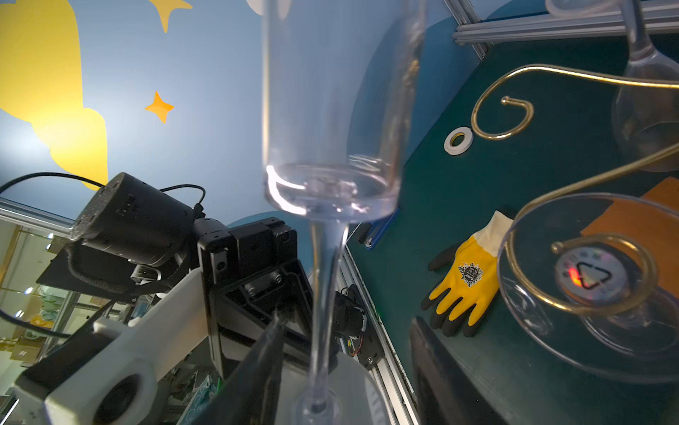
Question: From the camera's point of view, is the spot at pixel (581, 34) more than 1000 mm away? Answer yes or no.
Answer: No

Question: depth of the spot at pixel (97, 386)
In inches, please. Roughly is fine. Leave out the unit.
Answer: 4

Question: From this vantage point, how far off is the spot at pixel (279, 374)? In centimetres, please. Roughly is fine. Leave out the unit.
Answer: 9

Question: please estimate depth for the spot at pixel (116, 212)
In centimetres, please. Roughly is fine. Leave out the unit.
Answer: 16

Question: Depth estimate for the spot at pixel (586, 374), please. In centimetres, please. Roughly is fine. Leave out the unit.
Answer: 31

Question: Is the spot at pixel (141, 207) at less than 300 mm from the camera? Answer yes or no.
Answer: Yes

